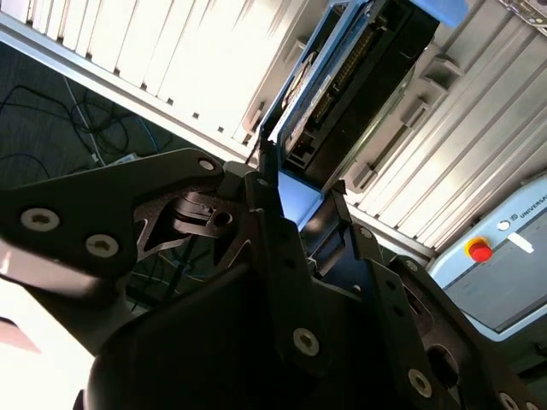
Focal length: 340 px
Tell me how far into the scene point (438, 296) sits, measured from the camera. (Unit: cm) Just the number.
10.9

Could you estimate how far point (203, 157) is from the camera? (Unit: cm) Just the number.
11.2

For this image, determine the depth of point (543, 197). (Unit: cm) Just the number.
47.5

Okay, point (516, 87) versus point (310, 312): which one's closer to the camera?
point (310, 312)

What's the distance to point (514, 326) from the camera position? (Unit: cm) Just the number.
59.3

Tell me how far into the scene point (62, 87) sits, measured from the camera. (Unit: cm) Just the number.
129.8

